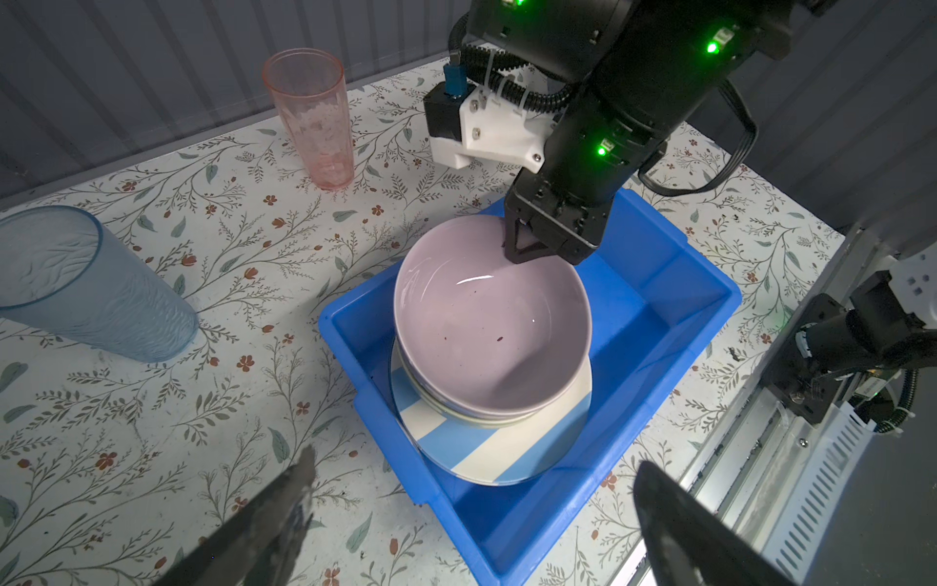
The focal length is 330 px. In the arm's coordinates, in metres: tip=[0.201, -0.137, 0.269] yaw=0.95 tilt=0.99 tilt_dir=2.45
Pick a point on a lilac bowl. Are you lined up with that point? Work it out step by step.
Lilac bowl: at (492, 322)
Spot straight below the gripper: (445, 490)
Error right in the image ≈ 0.042 m
Error up in the image ≈ 0.126 m
Image right, in the arm's axes = (cos(yaw), sin(yaw)) = (cos(0.95), sin(0.95)) = (0.582, 0.813)
Image up, in the arm's axes = (-sin(yaw), cos(yaw)) = (-0.813, 0.582)
Move = error right · image right + error up · image up = 0.042 · (0.582, 0.813) + 0.126 · (-0.813, 0.582) = (-0.078, 0.107) m
Target = tip + move = (0.201, -0.137) + (-0.078, 0.107) = (0.123, -0.030) m
Distance to move = √((-0.078)² + 0.107²) = 0.132 m
Lined up (within 0.02 m)? 0.132 ≥ 0.02, so no
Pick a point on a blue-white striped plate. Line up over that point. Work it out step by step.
Blue-white striped plate: at (499, 456)
Spot straight below the gripper: (445, 490)
Error right in the image ≈ 0.051 m
Error up in the image ≈ 0.024 m
Image right, in the arm's axes = (cos(yaw), sin(yaw)) = (cos(0.95), sin(0.95)) = (0.582, 0.813)
Image up, in the arm's axes = (-sin(yaw), cos(yaw)) = (-0.813, 0.582)
Move = error right · image right + error up · image up = 0.051 · (0.582, 0.813) + 0.024 · (-0.813, 0.582) = (0.010, 0.055) m
Target = tip + move = (0.201, -0.137) + (0.010, 0.055) = (0.211, -0.082) m
Distance to move = √(0.010² + 0.055²) = 0.056 m
Already lined up (within 0.02 m)? 0.056 ≥ 0.02, so no
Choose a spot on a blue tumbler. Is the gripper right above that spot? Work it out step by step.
Blue tumbler: at (79, 289)
Spot straight below the gripper: (445, 490)
Error right in the image ≈ -0.263 m
Error up in the image ≈ 0.118 m
Image right, in the arm's axes = (cos(yaw), sin(yaw)) = (cos(0.95), sin(0.95)) = (0.582, 0.813)
Image up, in the arm's axes = (-sin(yaw), cos(yaw)) = (-0.813, 0.582)
Move = error right · image right + error up · image up = -0.263 · (0.582, 0.813) + 0.118 · (-0.813, 0.582) = (-0.249, -0.145) m
Target = tip + move = (0.201, -0.137) + (-0.249, -0.145) = (-0.048, -0.282) m
Distance to move = √((-0.249)² + (-0.145)²) = 0.288 m
Lined up (within 0.02 m)? 0.288 ≥ 0.02, so no
